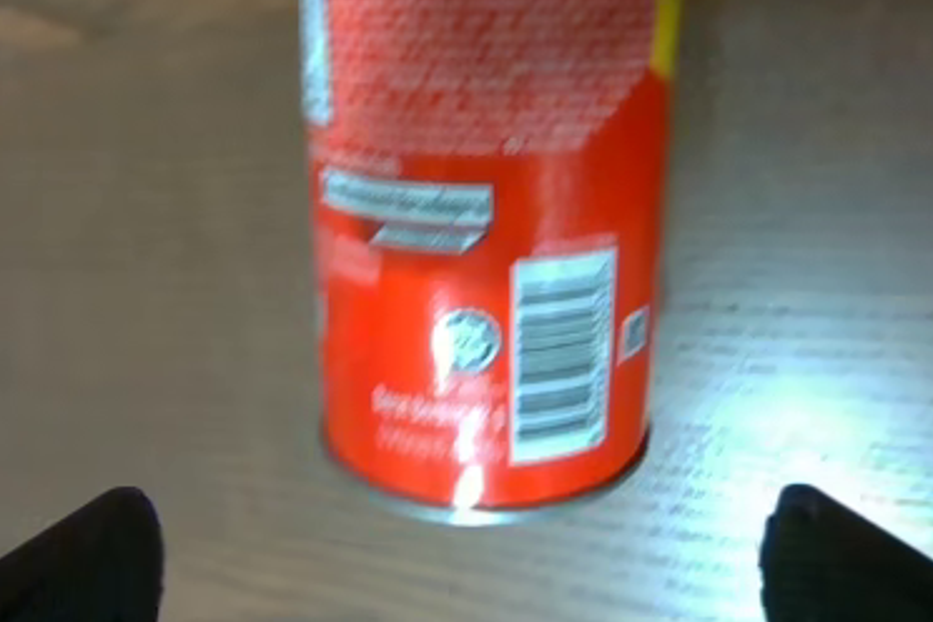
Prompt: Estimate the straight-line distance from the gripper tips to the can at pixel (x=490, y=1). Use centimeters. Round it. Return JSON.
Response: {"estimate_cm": 7}

